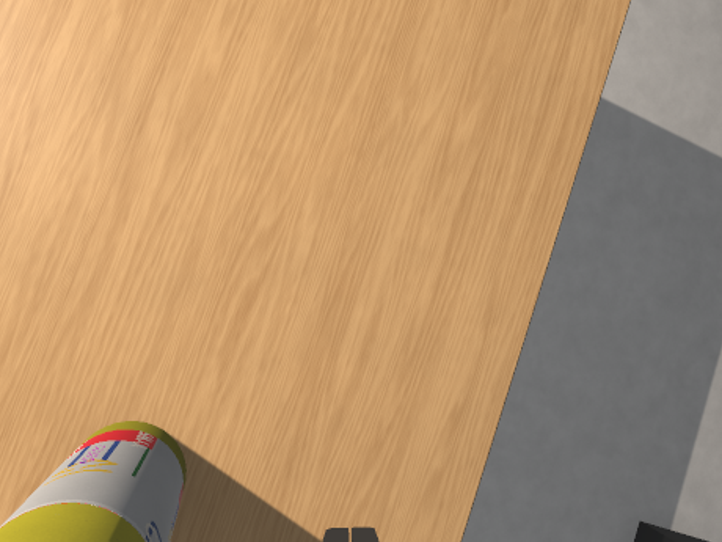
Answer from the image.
is the camera less than 60 mm away from the bottle near <91, 516>
No
is the camera less than 3000 mm away from the point at <572, 481>
Yes
is the camera less than 220 mm away from the point at <509, 234>
No
is the camera less than 700 mm away from the point at <537, 5>
Yes
is the camera less than 3000 mm away from the point at <645, 32>
Yes
is the camera less than 900 mm away from the point at <719, 266>
No
